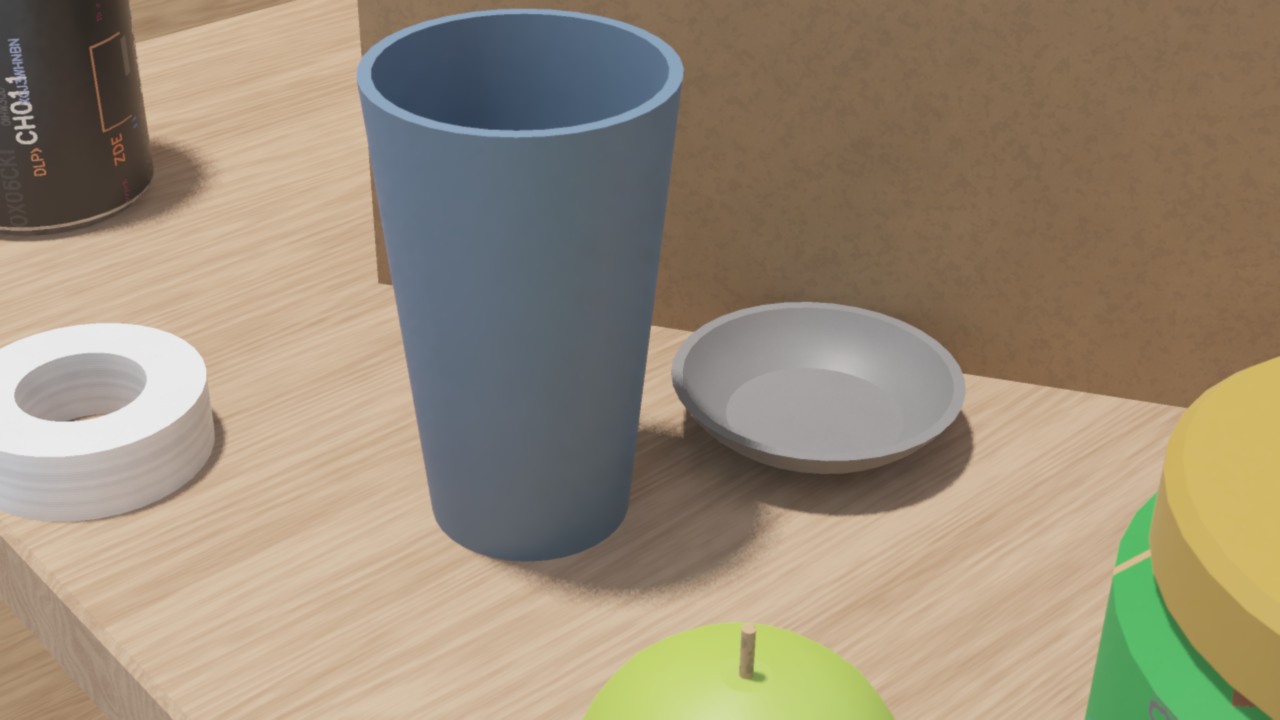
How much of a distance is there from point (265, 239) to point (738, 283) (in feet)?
0.51

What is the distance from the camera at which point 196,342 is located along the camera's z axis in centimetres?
49.7

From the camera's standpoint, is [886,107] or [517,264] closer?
[517,264]

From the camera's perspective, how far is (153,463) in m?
0.43

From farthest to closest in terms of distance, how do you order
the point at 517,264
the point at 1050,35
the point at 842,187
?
the point at 842,187 → the point at 1050,35 → the point at 517,264

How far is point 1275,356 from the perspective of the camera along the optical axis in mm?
461

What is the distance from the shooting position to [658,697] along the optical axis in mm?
300

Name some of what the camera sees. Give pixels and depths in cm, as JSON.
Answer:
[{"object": "cup", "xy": [524, 260], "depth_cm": 36.5}, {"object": "bowl", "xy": [818, 386], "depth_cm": 47.5}]

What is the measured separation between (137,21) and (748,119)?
47.5cm

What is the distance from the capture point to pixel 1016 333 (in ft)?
1.57

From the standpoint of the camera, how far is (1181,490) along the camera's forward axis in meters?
0.22

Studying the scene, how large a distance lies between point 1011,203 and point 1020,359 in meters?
0.05

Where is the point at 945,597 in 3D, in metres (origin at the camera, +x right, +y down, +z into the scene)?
(0.070, 0.054, 0.407)

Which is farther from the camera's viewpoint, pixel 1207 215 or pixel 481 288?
pixel 1207 215

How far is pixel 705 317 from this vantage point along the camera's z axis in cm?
50.2

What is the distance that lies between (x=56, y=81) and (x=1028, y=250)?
0.28m

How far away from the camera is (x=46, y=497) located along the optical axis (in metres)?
0.42

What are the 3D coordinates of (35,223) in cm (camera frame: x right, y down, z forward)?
(-18.4, -4.2, 54.2)
